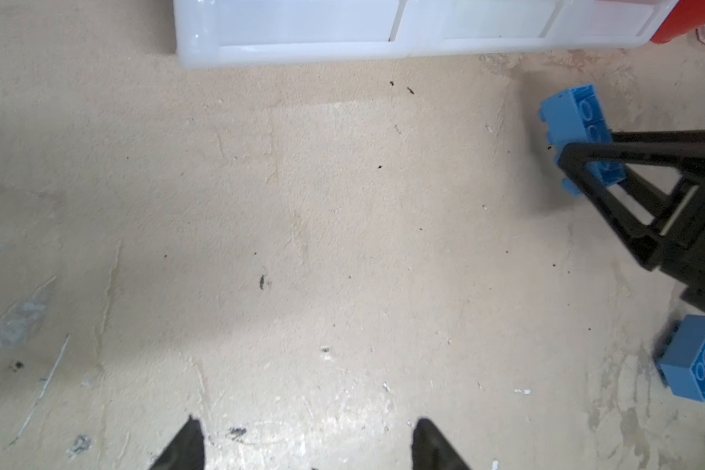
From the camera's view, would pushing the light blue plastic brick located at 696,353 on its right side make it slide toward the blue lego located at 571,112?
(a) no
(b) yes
b
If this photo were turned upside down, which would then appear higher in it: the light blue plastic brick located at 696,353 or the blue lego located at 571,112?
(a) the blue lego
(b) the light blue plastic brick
b
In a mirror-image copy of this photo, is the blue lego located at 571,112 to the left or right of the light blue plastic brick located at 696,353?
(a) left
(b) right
b
